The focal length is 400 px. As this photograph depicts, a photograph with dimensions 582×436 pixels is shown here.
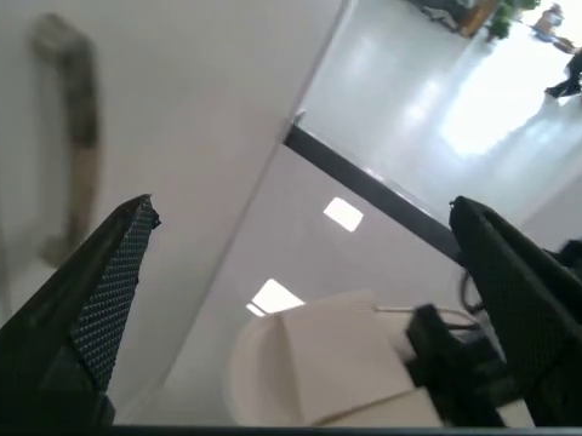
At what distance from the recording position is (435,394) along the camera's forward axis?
28.5 centimetres

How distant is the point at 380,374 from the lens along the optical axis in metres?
0.274

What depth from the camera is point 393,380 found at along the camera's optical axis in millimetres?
272

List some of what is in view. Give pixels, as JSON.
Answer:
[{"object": "handles", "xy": [68, 133]}]

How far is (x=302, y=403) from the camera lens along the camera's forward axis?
0.263m

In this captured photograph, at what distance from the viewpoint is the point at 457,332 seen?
30.6 centimetres

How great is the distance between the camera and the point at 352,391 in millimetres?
268

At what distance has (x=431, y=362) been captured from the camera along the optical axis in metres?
0.292

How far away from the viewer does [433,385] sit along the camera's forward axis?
289mm

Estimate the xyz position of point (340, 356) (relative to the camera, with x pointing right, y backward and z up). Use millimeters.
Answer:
(35, -283, -99)

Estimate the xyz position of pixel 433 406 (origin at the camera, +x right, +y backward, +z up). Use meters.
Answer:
(0.098, -0.276, -0.131)
